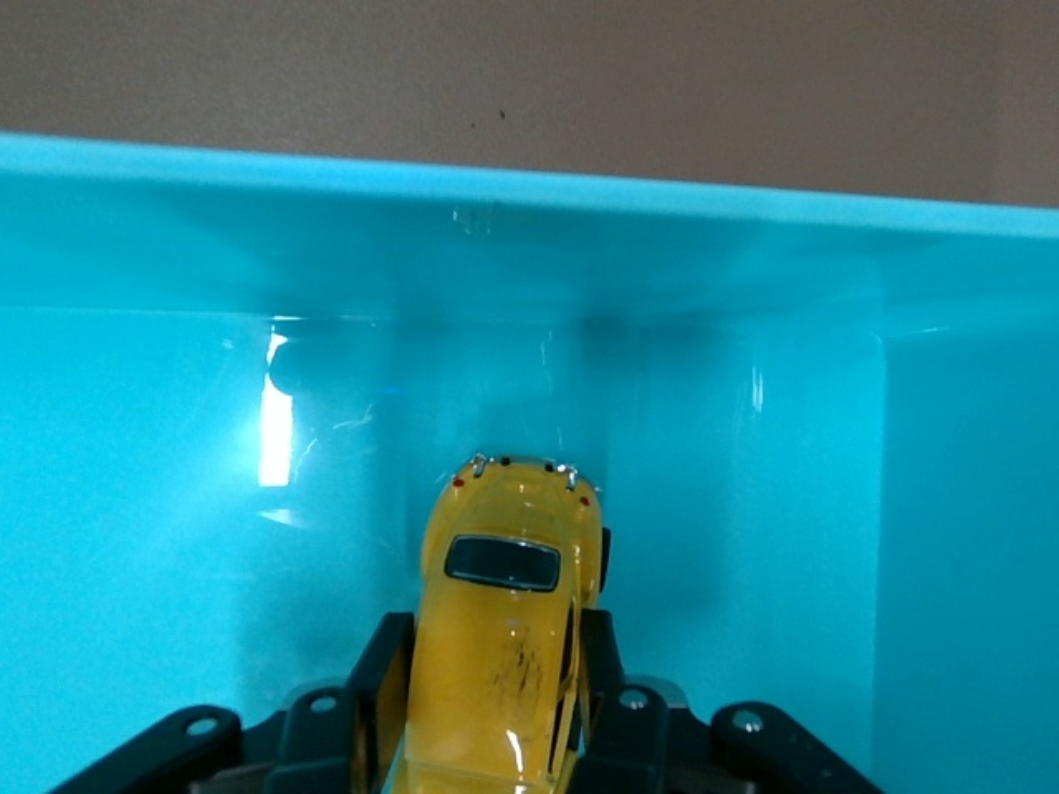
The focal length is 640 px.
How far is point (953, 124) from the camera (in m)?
0.207
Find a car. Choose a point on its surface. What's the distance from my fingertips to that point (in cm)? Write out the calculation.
Where the fingertips would meet: at (494, 646), depth ≈ 16.4 cm
Car: at (505, 636), depth ≈ 13.9 cm
Forward = object depth - fingertip depth = 13.9 - 16.4 = -2.5 cm
Right of the fingertips ≈ 0.4 cm
Down from the fingertips ≈ -1.2 cm
Total distance = sqrt(forward^2 + right^2 + down^2) = sqrt((-2.5)^2 + 0.4^2 + (-1.2)^2) = 2.8 cm
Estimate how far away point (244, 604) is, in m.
0.174
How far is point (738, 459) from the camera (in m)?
0.197
